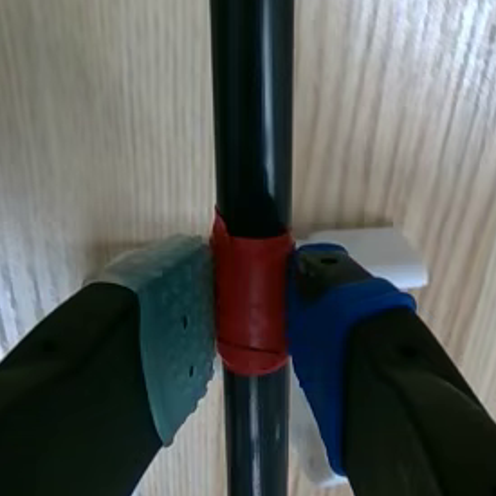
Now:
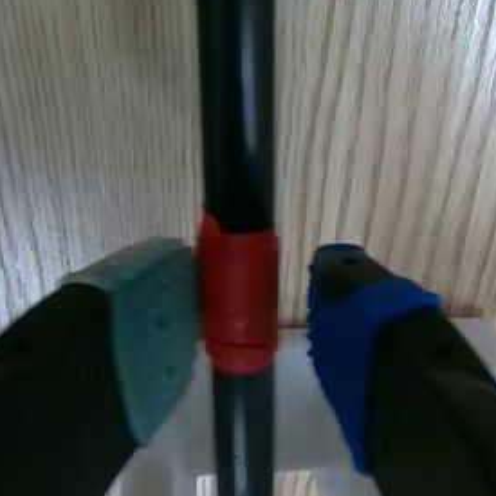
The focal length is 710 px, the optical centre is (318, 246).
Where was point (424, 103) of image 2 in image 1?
[331, 33]
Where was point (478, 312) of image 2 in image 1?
[389, 222]
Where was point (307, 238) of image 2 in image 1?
hidden
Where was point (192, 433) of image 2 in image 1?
hidden
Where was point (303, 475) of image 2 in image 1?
hidden
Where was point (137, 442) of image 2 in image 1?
on the gripper
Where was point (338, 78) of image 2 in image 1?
hidden
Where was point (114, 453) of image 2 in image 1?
on the gripper
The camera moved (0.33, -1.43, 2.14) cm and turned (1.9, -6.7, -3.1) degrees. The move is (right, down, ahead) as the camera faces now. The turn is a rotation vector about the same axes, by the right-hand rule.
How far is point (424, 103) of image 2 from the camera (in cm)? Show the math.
In image 1: (331, 33)
Lens distortion: small
Corrected for the turn = (331, 33) rotated by (-1.9, 6.7, 3.1) degrees = (425, 60)
Shift in y = 60 - 103 = -43 px
Pixels from centre = 60 - 246 = -186 px
Depth = (focal length * move down - pixels from centre * move ahead) / shift = (710 * (-1.43) - (-186) * 2.14) / (-43) = (-1015.3 - (-398.04)) / (-43) = -617.26 / (-43) = 14.4 cm
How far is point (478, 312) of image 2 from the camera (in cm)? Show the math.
In image 1: (389, 222)
Lens distortion: small
Corrected for the turn = (389, 222) rotated by (-1.9, 6.7, 3.1) degrees = (475, 252)
Shift in y = 252 - 312 = -60 px
Pixels from centre = 252 - 246 = 6 px
Depth = (focal length * move down - pixels from centre * move ahead) / shift = (710 * (-1.43) - 6 * 2.14) / (-60) = (-1015.3 - 12.84) / (-60) = -1028.14 / (-60) = 17.1 cm
